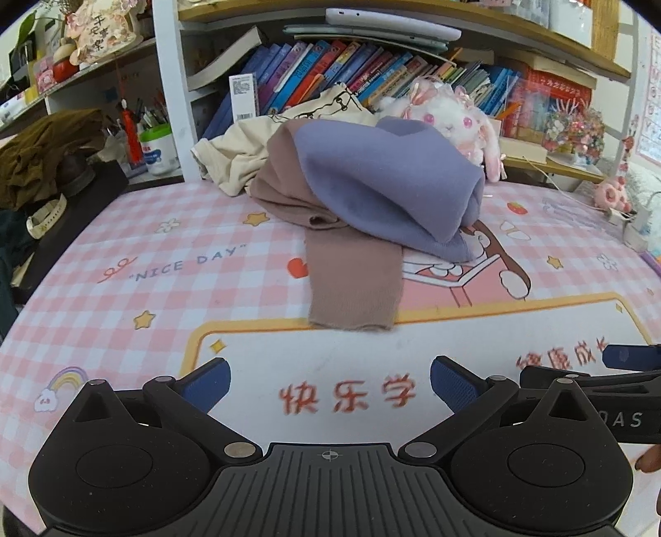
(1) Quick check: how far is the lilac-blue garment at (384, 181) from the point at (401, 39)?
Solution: 0.329 meters
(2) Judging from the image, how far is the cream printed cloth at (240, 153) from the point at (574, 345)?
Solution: 0.532 meters
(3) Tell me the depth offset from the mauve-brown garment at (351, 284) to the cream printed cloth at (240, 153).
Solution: 0.167 meters
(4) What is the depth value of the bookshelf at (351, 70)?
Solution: 0.466 meters
